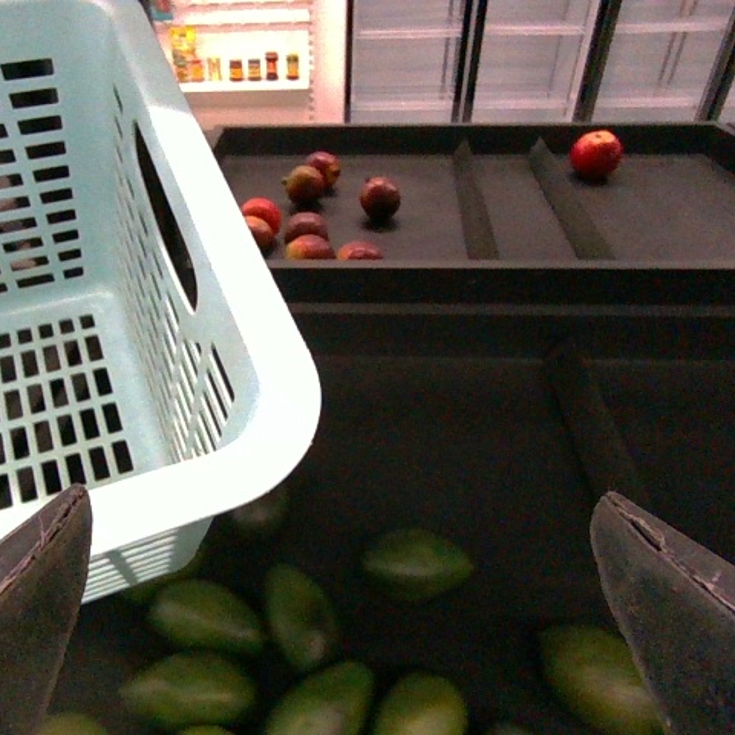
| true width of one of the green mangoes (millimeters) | 63 |
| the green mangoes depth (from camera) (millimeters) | 494 |
